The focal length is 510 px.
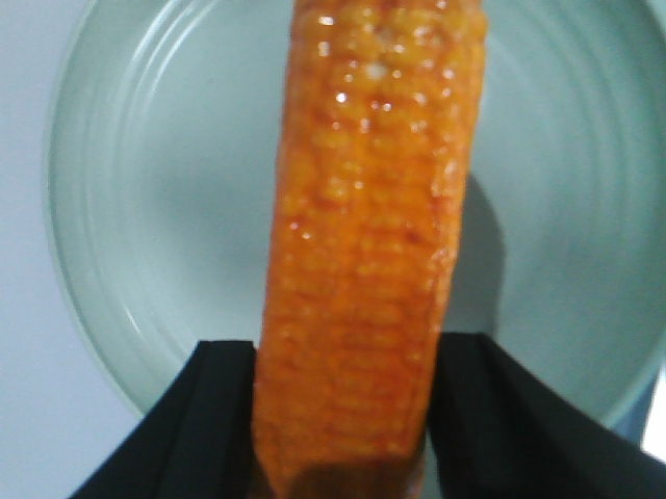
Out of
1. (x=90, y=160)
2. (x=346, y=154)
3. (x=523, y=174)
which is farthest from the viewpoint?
(x=90, y=160)

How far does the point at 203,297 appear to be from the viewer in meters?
0.188

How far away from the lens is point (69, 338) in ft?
0.705

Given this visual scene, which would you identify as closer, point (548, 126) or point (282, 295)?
point (282, 295)

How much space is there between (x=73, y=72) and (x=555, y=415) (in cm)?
17.5

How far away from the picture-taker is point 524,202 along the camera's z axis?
0.508ft

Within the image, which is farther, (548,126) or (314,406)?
(548,126)

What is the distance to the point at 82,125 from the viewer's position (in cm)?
18.1

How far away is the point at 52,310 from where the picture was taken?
21.7cm

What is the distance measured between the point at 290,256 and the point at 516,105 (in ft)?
0.330

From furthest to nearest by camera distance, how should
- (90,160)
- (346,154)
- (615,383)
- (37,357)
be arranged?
(37,357)
(90,160)
(615,383)
(346,154)

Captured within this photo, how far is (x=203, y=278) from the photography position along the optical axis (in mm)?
188

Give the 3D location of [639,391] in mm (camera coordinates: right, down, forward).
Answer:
(76, 38, 127)

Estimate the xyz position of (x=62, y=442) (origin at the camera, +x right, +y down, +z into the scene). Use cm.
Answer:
(-11.3, 8.7, 21.8)

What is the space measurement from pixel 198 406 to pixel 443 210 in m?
0.053

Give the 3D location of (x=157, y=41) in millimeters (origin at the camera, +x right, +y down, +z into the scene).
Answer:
(-60, -69, 181)

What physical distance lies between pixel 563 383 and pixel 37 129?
21.6 cm

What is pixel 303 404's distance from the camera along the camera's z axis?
90 mm

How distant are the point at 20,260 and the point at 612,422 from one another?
22.5 centimetres

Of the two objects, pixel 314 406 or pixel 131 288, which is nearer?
pixel 314 406

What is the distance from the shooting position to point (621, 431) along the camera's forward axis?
0.140m

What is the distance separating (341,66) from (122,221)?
0.136m

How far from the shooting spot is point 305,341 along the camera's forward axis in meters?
0.088
